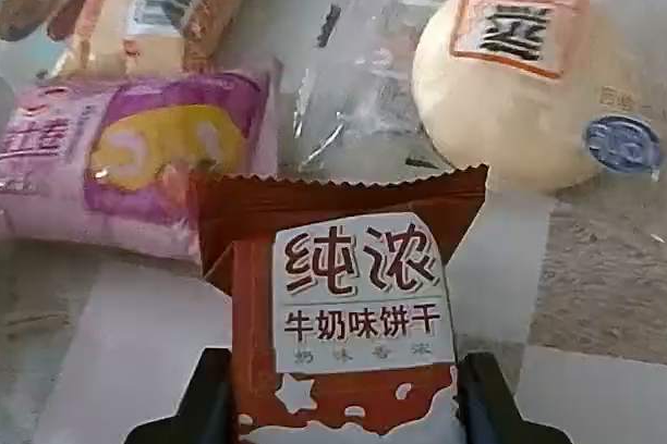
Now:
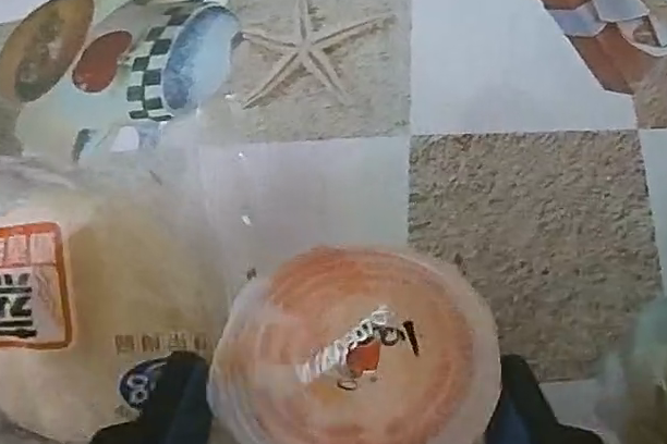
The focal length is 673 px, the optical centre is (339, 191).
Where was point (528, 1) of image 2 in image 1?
out of view
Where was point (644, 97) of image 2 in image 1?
out of view
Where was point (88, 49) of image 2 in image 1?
out of view
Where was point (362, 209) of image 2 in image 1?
out of view
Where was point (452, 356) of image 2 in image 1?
out of view
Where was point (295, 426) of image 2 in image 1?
out of view
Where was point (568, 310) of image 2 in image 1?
out of view
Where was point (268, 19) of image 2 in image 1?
out of view
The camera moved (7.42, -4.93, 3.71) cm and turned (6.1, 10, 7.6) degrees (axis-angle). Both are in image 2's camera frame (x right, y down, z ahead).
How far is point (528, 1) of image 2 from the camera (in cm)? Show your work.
Same point in image 1: out of view, so can't triangulate
Depth by eye ≈ 19.1 cm
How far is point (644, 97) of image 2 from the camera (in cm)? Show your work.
Same point in image 1: out of view, so can't triangulate
Depth by eye ≈ 16.6 cm
